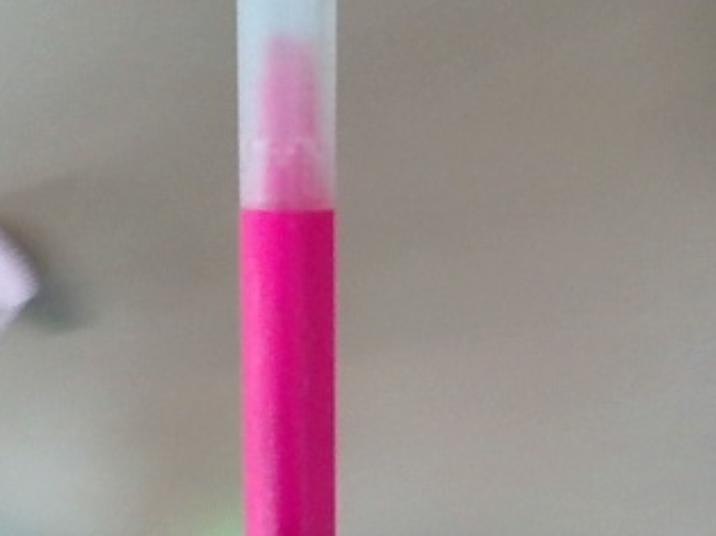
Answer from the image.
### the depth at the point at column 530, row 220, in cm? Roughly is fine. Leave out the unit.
34

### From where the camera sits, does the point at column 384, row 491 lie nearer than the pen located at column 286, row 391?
No.

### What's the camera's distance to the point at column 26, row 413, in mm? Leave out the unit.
670

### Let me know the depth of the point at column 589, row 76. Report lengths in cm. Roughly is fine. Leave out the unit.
28

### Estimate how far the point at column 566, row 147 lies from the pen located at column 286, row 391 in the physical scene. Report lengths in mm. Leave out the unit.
197

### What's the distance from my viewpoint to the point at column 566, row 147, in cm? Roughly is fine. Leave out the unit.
31

